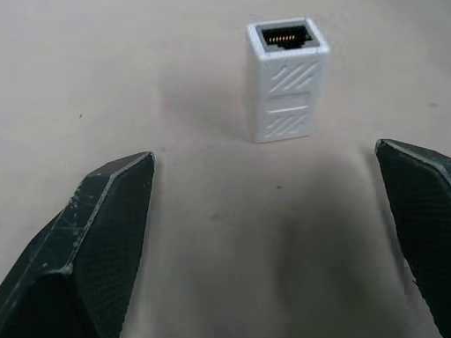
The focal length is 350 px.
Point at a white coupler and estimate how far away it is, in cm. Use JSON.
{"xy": [286, 78], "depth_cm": 9.7}
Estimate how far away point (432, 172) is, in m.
0.07
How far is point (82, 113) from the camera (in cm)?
12.3
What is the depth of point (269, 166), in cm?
10.9
